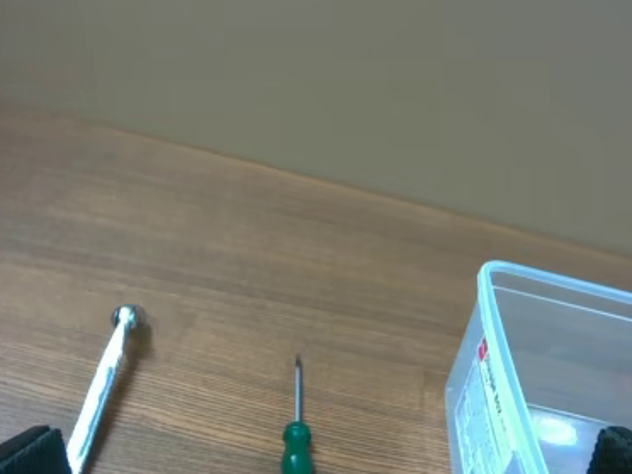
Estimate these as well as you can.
Which side of the silver wrench near column 131, row 318 is the inner side, facing the thin metal shaft near column 296, row 355, in the image, left or right?
Answer:
right
Suppose the silver wrench near column 131, row 318 gets nudged to the right in the picture; would it end up more centred?
Answer:
yes
